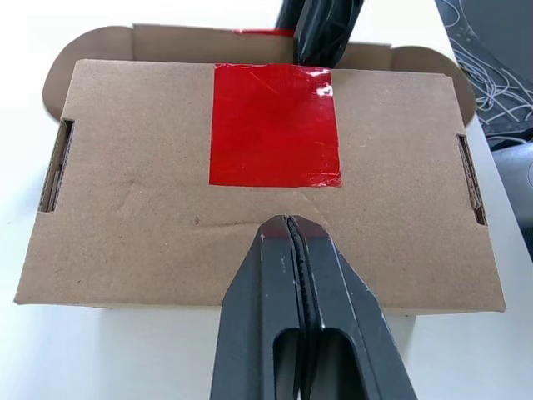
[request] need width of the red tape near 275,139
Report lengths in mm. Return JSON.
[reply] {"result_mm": 45}
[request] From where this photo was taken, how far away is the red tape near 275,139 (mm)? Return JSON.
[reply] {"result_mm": 118}
